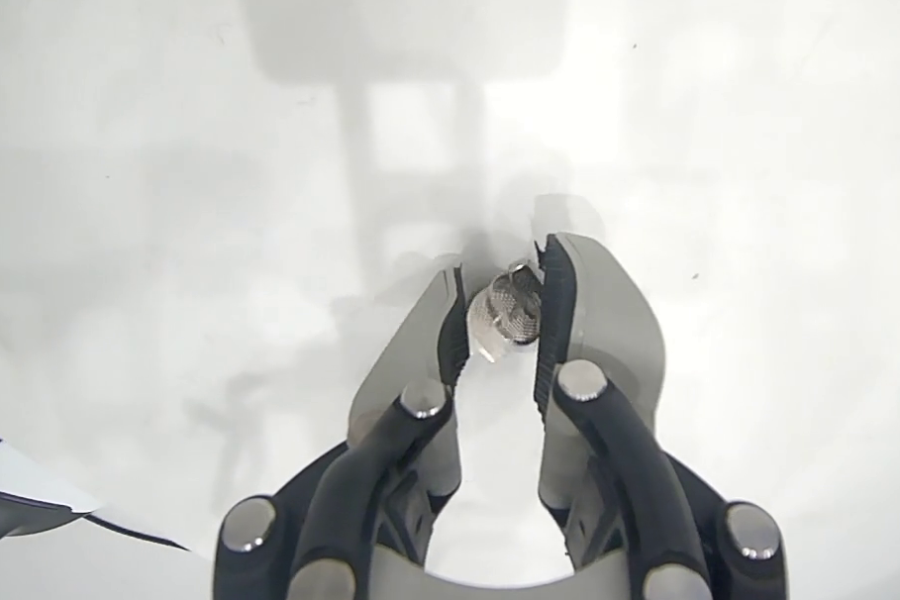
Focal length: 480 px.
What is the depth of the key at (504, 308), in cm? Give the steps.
Real span ≈ 1.9 cm
Edge pixels: (491, 282), (523, 346)
Apparent span = sqrt((523 - 491)^2 + (346 - 282)^2) = 72 px
Depth = focal length * real span / apparent span = 480 * 1.9 / 72 = 12.7 cm
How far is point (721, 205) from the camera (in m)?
0.131
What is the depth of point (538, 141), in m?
0.118
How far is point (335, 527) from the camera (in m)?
0.068
